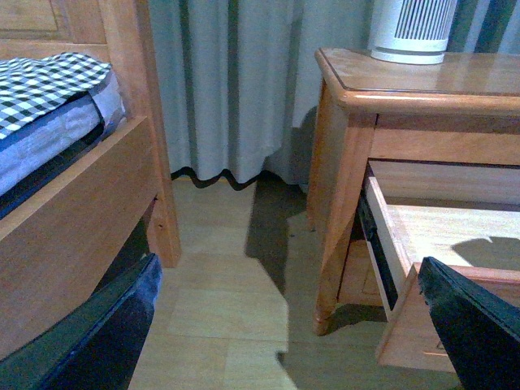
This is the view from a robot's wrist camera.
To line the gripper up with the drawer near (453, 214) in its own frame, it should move 25.4cm to the right and 16.6cm down.
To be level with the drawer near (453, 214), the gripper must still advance 28.9cm.
